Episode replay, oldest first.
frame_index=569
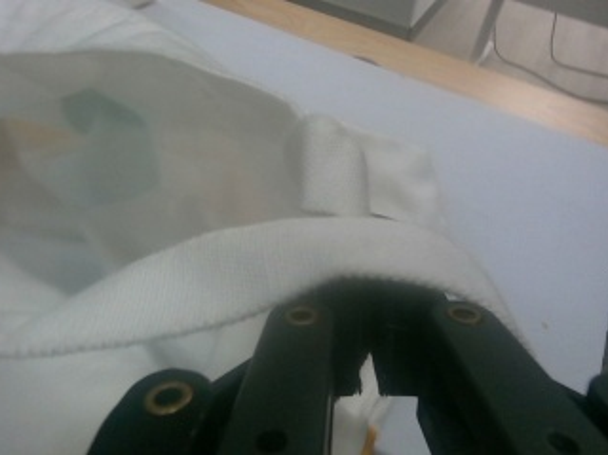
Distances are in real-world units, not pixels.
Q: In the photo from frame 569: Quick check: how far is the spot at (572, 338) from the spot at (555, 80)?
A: Approximately 166 cm
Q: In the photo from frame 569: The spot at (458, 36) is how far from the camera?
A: Approximately 171 cm
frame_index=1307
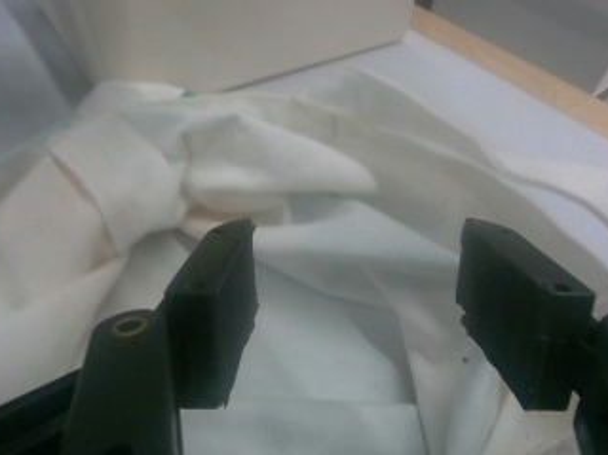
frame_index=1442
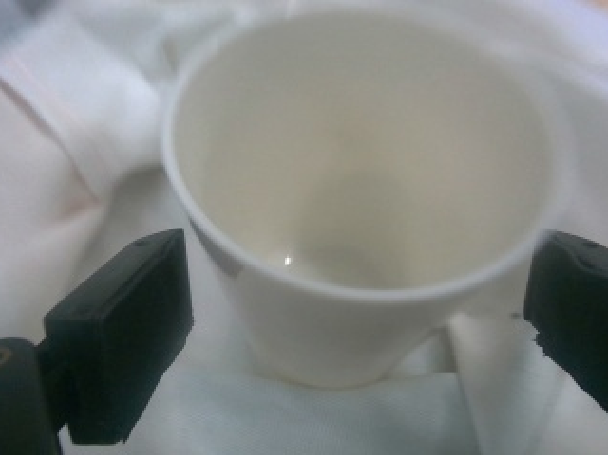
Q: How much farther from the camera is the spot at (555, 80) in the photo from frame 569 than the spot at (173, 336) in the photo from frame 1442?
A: 145 cm
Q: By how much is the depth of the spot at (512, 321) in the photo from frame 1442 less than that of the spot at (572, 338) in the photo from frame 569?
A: 10 cm
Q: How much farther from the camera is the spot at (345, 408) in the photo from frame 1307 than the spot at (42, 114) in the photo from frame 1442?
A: 4 cm
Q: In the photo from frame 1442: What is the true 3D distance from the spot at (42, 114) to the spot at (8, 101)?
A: Approximately 1 cm
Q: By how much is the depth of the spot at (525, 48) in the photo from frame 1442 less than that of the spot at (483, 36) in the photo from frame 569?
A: 125 cm
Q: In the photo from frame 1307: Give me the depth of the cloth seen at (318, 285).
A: Approximately 20 cm
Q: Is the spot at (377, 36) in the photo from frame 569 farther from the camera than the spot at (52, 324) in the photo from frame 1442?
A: Yes
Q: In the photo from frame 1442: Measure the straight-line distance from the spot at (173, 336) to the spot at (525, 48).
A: Approximately 28 cm
